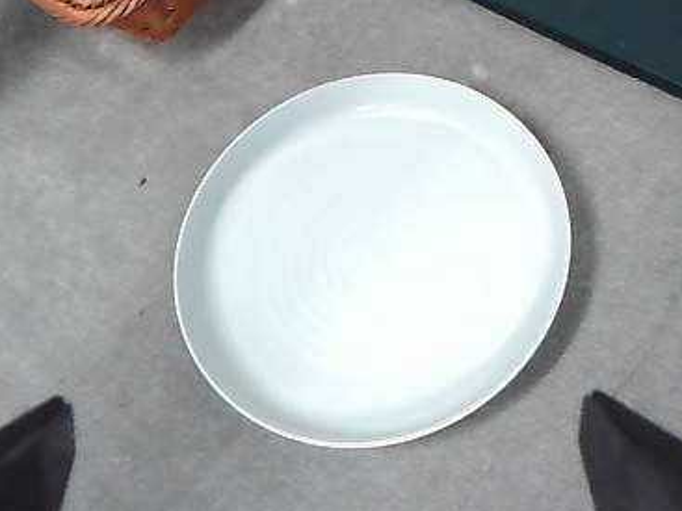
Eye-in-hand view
Kindly provide the distance between the white plate seen at (372, 257) and the point at (647, 404). Use centimeters. Return JSON.
Answer: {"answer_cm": 13.4}
How far would I have to move to get from the point at (127, 119) to the point at (370, 192) in a straight line? Use centimeters. Return JSON.
Answer: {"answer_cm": 15.9}
What depth would a depth sensor at the camera report for the point at (577, 26)? Use centimeters. Return JSON.
Answer: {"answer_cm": 40.9}
How far does the white plate seen at (372, 257) lie from the point of view of this shot? Use centimeters. Return JSON.
Answer: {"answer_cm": 39.5}
Looking at this photo, is the point at (127, 119) or the point at (199, 393) farther from where the picture was taken? Return JSON.
Answer: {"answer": "point at (127, 119)"}
